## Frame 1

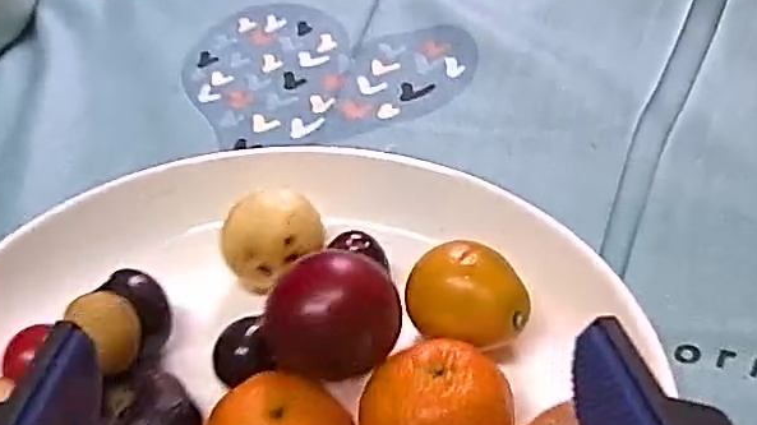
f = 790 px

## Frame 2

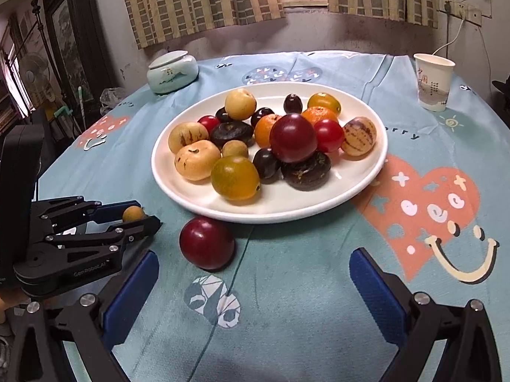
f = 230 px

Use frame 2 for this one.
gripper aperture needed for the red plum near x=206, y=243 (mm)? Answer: 43
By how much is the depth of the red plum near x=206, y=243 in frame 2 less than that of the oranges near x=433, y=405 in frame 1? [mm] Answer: 57
